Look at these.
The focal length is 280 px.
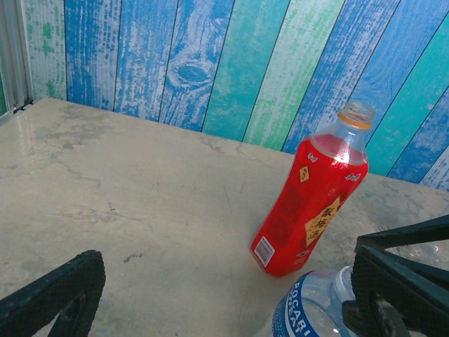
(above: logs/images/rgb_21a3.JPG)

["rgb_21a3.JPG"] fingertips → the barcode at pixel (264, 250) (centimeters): 25
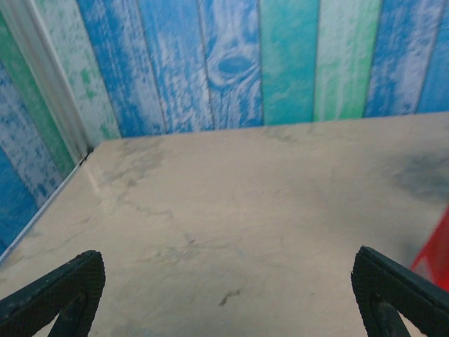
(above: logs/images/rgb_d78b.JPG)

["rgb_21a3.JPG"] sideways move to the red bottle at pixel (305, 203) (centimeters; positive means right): 8
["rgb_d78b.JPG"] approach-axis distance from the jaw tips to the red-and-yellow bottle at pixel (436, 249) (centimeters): 8
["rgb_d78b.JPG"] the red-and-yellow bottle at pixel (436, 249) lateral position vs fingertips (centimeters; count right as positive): 16
